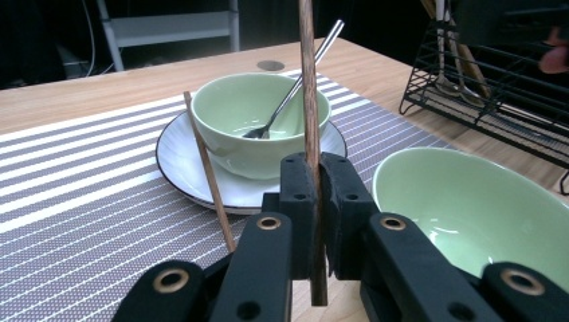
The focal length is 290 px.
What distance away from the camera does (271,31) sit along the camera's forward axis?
2321 mm

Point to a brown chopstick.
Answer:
[309, 81]

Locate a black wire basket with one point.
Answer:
(498, 74)

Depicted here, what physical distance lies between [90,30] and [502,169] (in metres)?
2.08

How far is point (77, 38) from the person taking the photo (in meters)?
1.68

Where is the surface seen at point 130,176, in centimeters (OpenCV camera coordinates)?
(-14.6, 1.4, 27.5)

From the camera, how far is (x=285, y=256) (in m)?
0.06

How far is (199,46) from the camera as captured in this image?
2.14 meters

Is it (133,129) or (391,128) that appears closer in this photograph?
(133,129)

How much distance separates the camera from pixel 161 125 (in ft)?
1.14

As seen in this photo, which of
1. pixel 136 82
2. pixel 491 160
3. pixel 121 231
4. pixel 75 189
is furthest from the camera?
pixel 136 82

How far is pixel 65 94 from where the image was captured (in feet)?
1.26

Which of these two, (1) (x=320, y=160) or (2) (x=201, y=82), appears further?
(2) (x=201, y=82)

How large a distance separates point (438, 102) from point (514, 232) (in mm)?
246

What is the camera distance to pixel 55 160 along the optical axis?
28.4cm

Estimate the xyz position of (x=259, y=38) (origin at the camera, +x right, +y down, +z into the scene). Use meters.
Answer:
(-0.195, -0.979, 2.303)

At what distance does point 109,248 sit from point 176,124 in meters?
0.13

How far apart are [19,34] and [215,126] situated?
1893mm

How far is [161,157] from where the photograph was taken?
257mm

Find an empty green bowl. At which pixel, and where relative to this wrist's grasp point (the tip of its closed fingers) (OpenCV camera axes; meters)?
[471, 207], offset (0.121, 0.026, 0.091)
